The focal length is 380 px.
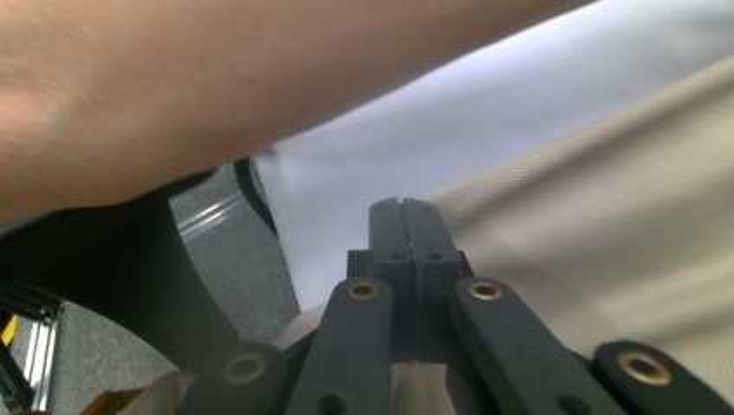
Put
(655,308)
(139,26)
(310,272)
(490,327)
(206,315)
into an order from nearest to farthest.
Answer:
(490,327) < (139,26) < (655,308) < (310,272) < (206,315)

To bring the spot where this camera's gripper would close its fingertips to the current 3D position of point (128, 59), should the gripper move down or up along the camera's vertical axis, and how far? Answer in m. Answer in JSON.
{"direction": "up", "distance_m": 0.049}

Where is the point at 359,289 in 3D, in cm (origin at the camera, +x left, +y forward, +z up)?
(0.1, 7.3, -1.6)

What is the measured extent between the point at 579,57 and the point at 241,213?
3.845 feet

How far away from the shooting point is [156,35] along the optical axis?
0.105 meters

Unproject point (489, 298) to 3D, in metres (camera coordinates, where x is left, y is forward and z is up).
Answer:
(-0.022, 0.069, -0.017)

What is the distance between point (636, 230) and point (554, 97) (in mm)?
89

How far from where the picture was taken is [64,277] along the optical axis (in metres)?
0.234

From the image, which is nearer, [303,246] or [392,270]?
[392,270]

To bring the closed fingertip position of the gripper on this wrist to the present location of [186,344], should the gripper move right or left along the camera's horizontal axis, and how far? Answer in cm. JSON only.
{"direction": "left", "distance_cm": 16.8}

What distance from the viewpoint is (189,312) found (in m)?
0.313

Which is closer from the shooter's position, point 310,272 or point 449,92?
point 310,272

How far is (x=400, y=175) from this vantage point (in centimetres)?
20.4

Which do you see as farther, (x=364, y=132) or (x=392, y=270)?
(x=364, y=132)

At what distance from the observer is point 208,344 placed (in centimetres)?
34.3

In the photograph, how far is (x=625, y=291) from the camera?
14.1cm

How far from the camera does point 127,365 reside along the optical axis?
1.031 m

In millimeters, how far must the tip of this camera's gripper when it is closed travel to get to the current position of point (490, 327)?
55

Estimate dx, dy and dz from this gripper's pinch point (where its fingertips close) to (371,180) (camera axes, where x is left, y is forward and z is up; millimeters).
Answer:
(6, 94, 21)

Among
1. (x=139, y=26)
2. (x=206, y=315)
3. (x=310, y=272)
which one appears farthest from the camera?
(x=206, y=315)

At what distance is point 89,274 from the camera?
240mm

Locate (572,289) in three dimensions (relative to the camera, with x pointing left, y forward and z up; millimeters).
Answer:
(-80, 146, -32)

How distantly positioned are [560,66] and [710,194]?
0.104 m

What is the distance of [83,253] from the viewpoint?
224 mm

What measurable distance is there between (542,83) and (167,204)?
0.248 metres

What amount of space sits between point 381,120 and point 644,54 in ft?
0.484

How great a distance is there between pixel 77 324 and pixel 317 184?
52.38 inches
